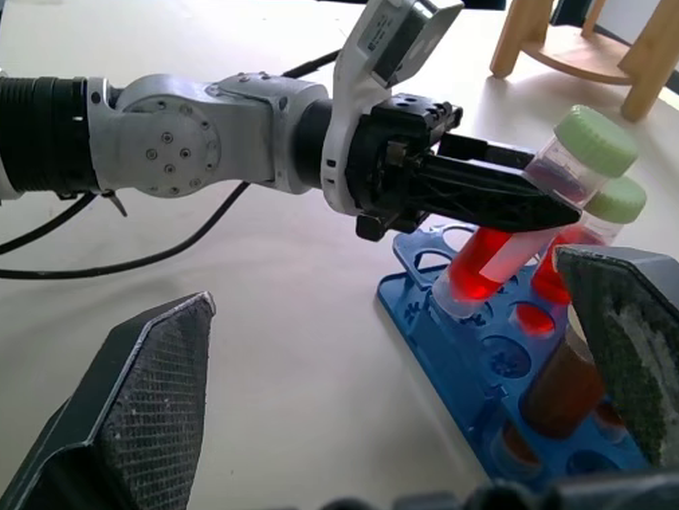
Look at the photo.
Estimate how far from the lens pixel column 565, row 416 is. 22.0 cm.
Pixel column 362, row 58 or pixel column 395, row 385, farther from camera? Pixel column 395, row 385.
closest to cam between pixel column 117, row 62 and pixel column 307, row 361? Pixel column 307, row 361.
Looking at this photo, what's the depth of pixel column 616, row 75? 61.0 cm.
Estimate the distance from the camera to pixel column 23, row 291. 28.5 cm.
In three-dimensional space, how far apart are pixel column 616, row 75 and pixel column 565, row 416? 52.5 cm.
